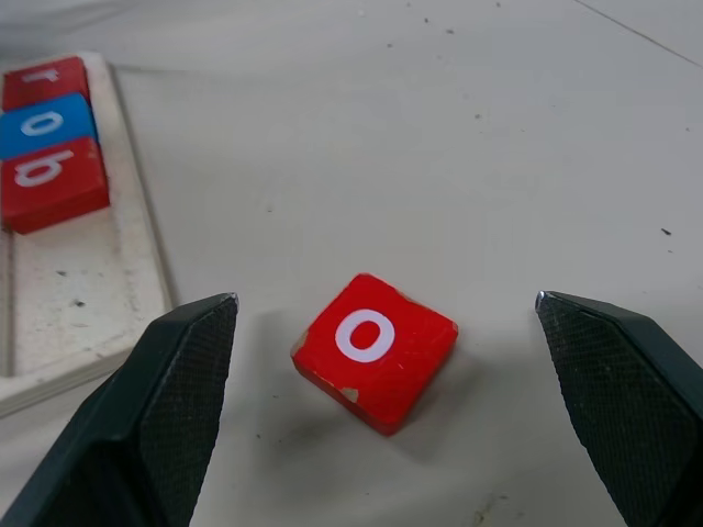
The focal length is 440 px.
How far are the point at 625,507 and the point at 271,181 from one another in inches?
5.16

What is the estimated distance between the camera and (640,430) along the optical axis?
0.218ft

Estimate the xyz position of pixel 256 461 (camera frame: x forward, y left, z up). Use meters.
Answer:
(0.098, 0.021, -0.045)

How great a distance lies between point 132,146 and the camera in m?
0.17

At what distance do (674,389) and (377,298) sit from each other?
6.5 centimetres

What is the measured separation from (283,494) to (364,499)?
0.02m

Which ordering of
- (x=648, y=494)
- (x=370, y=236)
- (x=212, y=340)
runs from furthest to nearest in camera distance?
(x=370, y=236) → (x=212, y=340) → (x=648, y=494)

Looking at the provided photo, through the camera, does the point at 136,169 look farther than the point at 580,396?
Yes

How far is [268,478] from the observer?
3.75 inches

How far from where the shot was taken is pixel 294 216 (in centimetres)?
14.4

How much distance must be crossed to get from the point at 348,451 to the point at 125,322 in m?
0.07

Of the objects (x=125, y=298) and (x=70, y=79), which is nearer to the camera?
(x=125, y=298)

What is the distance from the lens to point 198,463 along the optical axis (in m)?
0.07

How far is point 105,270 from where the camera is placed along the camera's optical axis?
129 millimetres

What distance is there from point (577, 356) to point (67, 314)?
128 mm

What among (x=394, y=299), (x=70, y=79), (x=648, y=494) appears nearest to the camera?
(x=648, y=494)

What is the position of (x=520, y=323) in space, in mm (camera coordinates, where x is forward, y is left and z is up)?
(115, -45, -16)

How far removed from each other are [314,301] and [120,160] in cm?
9.4

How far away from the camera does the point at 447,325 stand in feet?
0.35

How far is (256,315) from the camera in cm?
12.2

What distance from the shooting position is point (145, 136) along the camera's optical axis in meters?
0.18

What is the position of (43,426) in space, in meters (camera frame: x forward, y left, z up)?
(0.105, 0.075, -0.040)

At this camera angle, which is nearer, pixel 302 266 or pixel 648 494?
pixel 648 494
